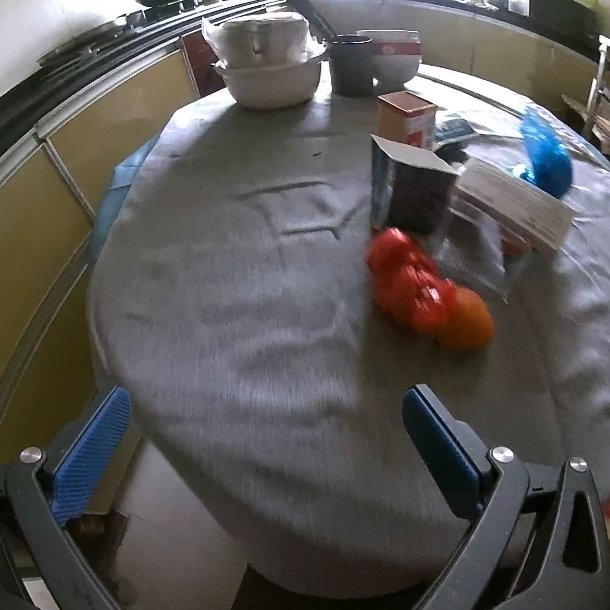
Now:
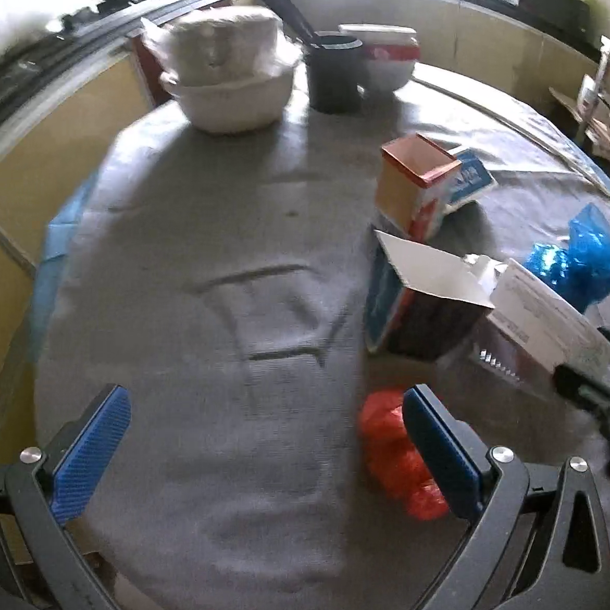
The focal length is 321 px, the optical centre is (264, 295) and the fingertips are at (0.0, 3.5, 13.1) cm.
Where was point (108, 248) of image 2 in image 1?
[167, 177]
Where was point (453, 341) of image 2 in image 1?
[437, 213]
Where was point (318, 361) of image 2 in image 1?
[335, 235]
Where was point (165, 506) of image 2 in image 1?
[197, 345]
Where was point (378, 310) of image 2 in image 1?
[377, 194]
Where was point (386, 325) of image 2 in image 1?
[384, 202]
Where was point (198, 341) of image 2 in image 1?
[238, 227]
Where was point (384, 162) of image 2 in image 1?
[381, 107]
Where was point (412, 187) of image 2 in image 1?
[400, 119]
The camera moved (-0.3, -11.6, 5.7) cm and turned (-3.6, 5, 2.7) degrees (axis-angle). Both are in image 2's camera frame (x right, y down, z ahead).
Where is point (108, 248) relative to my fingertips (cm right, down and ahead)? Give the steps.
In image 1: (167, 177)
Lens distortion: too large to triangulate
Depth by eye ≈ 29.2 cm
Right of the camera ≈ -15.6 cm
Down from the camera ≈ -4.7 cm
From the fingertips = (right, down, depth) − fingertips = (-15.6, -4.7, 29.2) − (0.0, 3.5, 13.1) = (-15.6, -8.2, 16.1) cm
Would the fingertips close on that exact spot? no
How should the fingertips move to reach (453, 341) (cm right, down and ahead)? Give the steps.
In image 1: (437, 213)
Lens distortion: too large to triangulate
Depth by eye ≈ 17.5 cm
Right of the camera ≈ 11.9 cm
Down from the camera ≈ 2.9 cm
From the fingertips = (right, down, depth) − fingertips = (11.9, 2.9, 17.5) − (0.0, 3.5, 13.1) = (11.9, -0.6, 4.4) cm
Would the fingertips close on that exact spot? no
